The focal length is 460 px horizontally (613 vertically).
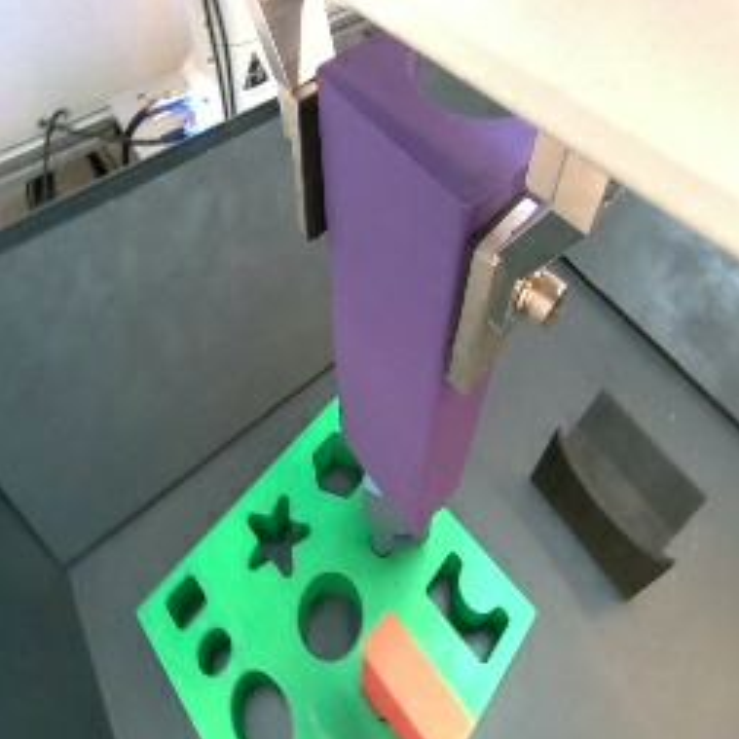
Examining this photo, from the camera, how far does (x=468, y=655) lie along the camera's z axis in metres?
0.354

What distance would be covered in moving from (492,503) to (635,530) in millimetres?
139

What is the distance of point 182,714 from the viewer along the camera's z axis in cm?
37.0

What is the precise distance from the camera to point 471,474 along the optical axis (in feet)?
1.571

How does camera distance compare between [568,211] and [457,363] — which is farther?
[457,363]

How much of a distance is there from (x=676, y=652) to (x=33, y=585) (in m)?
0.555

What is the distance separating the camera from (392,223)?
14.2 cm

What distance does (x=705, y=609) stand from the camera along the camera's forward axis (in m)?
0.425

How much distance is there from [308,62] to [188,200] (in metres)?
0.341

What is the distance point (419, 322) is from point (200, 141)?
1.367ft

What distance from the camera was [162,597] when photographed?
36.4 cm

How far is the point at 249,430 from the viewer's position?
0.492m

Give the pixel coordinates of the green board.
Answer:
[238, 620]

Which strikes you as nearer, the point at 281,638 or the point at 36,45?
the point at 281,638

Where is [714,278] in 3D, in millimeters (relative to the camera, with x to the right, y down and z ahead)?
(398, -78, 529)

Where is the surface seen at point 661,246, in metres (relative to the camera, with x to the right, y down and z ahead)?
(0.356, -0.112, 0.559)

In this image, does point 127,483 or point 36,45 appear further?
point 36,45

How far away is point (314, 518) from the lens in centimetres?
39.9
